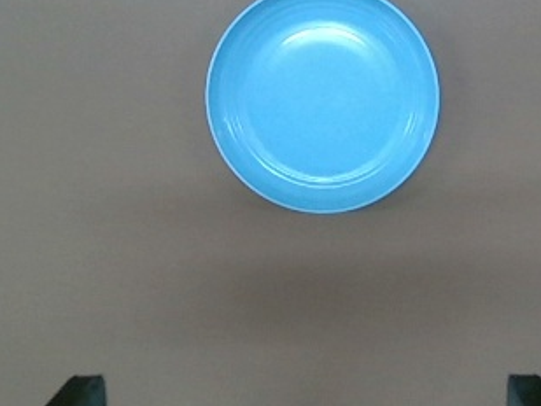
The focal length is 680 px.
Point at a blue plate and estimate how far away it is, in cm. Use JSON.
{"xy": [321, 77], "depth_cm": 59.1}
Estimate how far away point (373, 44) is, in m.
0.585
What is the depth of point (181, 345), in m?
0.636
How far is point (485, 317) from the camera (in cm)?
63.0
